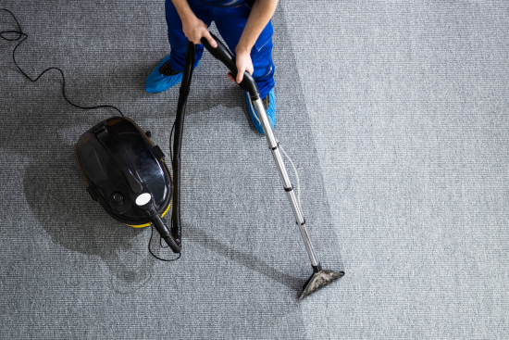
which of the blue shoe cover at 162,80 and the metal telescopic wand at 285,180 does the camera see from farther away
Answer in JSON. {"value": "blue shoe cover"}
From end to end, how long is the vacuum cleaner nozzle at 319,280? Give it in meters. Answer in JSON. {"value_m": 0.22}
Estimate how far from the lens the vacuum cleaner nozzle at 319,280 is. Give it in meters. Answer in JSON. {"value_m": 1.77}
